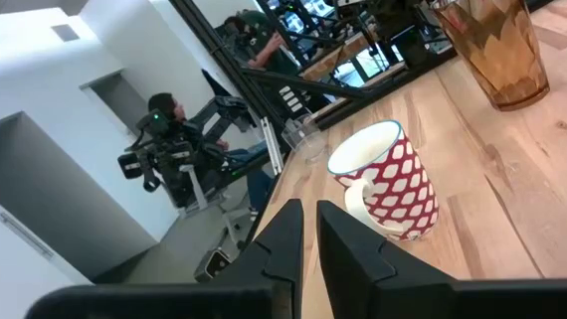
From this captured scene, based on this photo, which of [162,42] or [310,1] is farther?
[162,42]

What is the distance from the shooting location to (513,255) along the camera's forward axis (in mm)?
251

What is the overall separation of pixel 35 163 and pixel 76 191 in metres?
0.517

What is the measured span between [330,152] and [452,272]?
406 mm

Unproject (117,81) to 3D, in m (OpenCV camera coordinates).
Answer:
(-2.419, -1.133, 4.726)

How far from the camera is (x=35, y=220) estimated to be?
12.657 ft

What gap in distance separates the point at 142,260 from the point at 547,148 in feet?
14.006

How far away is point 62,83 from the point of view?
3.853 m

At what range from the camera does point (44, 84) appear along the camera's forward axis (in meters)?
3.679

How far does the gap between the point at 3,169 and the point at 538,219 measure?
4789 mm

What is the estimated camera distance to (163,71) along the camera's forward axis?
178.21 inches

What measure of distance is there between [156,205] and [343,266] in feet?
14.364

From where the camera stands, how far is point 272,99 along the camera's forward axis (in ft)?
2.693

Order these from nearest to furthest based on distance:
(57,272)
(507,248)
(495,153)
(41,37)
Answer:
(507,248), (495,153), (57,272), (41,37)

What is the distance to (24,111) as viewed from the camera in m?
3.402

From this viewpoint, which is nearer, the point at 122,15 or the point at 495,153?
the point at 495,153

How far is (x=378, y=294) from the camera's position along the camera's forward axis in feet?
0.198

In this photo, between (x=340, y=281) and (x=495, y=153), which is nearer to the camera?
(x=340, y=281)

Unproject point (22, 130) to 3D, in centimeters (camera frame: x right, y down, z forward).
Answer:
(-280.1, -30.9, 346.3)

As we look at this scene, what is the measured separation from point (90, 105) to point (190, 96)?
1.250 m

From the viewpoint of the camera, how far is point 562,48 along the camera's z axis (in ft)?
1.419

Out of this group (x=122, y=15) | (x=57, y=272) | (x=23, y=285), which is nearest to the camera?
(x=23, y=285)

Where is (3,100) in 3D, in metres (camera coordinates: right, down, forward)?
(-2.854, -0.597, 3.291)
